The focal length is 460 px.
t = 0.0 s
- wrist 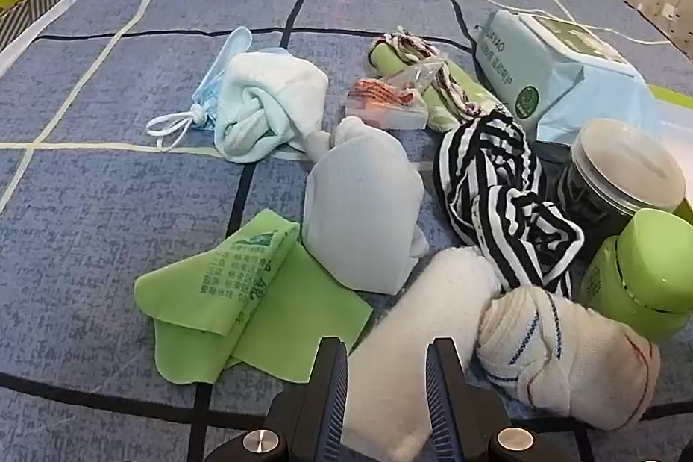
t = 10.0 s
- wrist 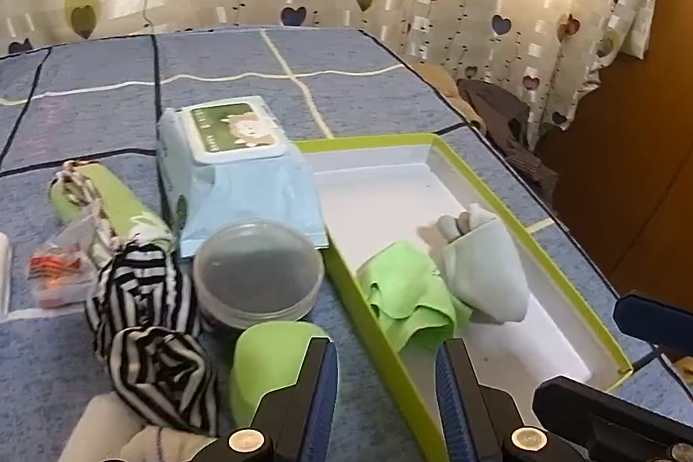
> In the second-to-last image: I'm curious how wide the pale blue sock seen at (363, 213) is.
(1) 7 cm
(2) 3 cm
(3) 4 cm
(1) 7 cm
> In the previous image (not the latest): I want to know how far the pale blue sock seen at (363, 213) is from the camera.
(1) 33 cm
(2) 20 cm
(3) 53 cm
(2) 20 cm
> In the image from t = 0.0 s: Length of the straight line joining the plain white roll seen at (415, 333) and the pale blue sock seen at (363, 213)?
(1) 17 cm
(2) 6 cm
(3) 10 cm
(2) 6 cm
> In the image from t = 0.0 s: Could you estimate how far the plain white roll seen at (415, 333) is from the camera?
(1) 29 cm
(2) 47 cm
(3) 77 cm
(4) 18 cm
(4) 18 cm
